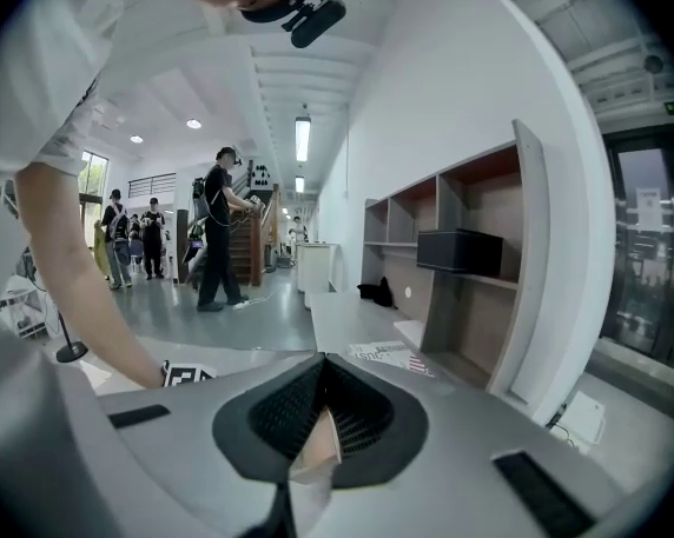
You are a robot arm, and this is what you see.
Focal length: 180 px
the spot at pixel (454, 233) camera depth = 0.3 metres
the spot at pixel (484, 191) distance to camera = 0.4 metres
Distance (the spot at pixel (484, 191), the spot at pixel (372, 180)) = 1.0 metres
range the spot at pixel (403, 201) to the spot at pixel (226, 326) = 1.7 metres
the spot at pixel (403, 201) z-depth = 0.8 metres
